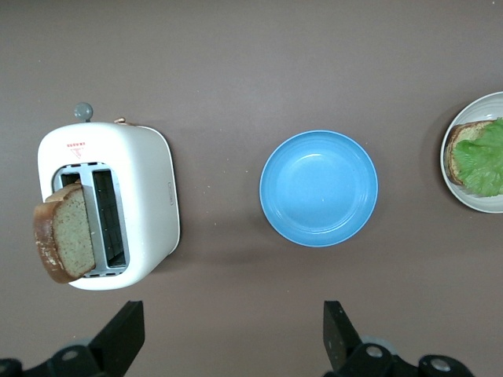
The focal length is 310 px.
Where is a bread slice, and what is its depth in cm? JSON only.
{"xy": [60, 219], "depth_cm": 33.6}
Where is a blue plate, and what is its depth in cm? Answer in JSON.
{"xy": [318, 180], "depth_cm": 53.0}
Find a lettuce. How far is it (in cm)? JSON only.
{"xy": [479, 156], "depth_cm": 49.1}
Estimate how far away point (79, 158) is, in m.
0.380
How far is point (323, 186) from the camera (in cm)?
53.1
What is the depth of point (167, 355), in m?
0.593
